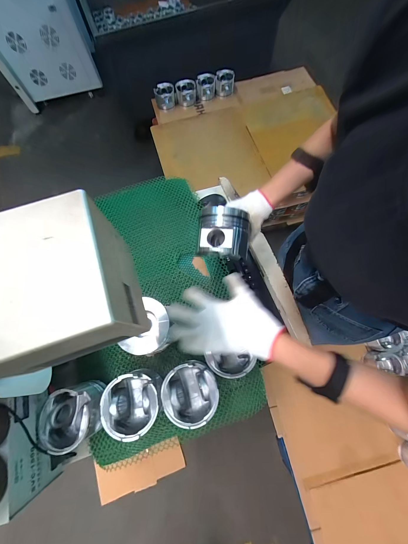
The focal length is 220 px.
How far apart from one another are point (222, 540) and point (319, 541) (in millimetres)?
435

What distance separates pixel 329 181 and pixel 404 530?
1351 mm

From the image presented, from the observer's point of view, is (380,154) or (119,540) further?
(119,540)

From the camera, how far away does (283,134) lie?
126.0 centimetres

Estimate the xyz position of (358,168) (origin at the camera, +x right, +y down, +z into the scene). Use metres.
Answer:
(0.161, -0.109, 0.233)

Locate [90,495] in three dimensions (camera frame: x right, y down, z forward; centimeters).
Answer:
(-58.0, 114.3, 113.9)

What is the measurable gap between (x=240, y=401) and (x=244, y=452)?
1.036 metres

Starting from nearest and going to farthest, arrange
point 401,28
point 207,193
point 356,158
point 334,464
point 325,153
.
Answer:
point 401,28, point 356,158, point 325,153, point 207,193, point 334,464

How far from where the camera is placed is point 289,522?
108.0 cm

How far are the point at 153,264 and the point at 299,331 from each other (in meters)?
0.461

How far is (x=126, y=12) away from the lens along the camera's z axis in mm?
1452

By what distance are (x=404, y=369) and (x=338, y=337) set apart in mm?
655

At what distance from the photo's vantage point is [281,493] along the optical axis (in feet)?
3.714

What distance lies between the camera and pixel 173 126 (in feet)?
3.962

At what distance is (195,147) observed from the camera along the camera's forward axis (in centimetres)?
130.1

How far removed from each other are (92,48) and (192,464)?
9.628 feet

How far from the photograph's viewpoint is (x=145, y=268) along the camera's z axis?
61.0 centimetres

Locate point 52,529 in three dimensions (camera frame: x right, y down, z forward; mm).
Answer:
(-843, 1427, 1231)

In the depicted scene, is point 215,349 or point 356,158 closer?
point 356,158

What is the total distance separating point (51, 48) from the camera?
1560 millimetres

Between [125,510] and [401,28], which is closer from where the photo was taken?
[401,28]

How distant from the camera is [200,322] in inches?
15.14

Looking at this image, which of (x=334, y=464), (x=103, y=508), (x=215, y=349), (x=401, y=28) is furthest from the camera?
(x=103, y=508)
